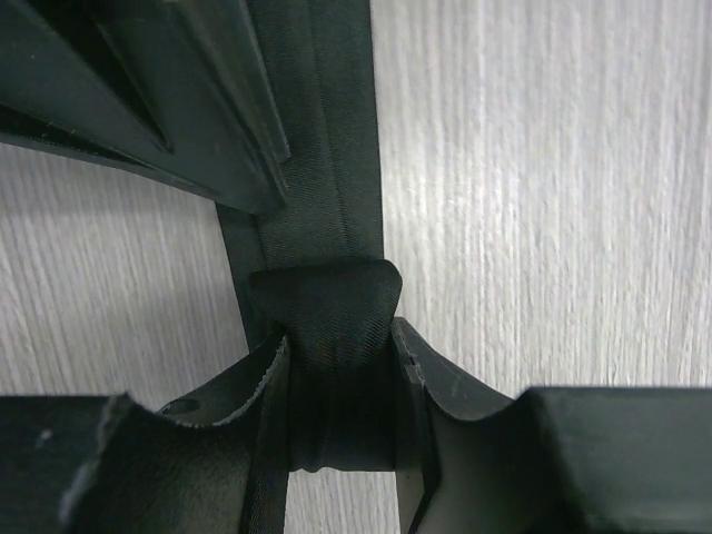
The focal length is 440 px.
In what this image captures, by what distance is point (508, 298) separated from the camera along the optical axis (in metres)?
0.17

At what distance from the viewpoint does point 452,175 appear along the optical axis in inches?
6.13

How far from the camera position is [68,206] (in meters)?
0.15

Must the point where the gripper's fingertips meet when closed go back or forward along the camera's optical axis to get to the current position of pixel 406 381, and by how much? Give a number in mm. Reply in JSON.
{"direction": "back", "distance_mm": 47}

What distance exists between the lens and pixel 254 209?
12.8 cm

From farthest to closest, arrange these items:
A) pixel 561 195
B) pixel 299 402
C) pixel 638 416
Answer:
pixel 561 195 → pixel 299 402 → pixel 638 416

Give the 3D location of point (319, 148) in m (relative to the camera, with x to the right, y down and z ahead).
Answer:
(-0.012, -0.040, 0.145)

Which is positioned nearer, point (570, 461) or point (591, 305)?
point (570, 461)

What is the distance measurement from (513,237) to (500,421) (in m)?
0.13

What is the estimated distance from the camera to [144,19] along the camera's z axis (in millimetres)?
66

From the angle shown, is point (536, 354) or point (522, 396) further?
point (536, 354)

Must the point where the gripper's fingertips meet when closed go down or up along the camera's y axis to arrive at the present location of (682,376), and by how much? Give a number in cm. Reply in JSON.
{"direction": "down", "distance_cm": 2.7}

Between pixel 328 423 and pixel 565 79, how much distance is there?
0.14 metres

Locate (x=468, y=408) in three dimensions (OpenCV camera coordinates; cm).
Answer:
(1.8, 2.3, 7.1)

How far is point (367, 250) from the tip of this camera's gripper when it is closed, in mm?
26

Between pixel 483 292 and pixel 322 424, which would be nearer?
pixel 322 424

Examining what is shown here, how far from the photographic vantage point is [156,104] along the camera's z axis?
0.279ft

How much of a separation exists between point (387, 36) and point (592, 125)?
0.08 metres

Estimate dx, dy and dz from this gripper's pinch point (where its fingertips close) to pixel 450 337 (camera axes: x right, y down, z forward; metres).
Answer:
(0.039, 0.008, 0.019)

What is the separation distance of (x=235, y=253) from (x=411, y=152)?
70mm

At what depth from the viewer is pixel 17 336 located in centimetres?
15.3

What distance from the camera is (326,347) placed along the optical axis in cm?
13.6

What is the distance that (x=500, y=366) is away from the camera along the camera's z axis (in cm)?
17.2

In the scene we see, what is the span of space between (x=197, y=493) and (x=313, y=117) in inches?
4.65

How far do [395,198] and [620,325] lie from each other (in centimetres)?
10.5

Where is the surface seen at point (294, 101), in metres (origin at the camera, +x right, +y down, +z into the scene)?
(-0.020, -0.055, 0.142)

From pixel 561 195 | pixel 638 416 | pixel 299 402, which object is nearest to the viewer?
pixel 638 416
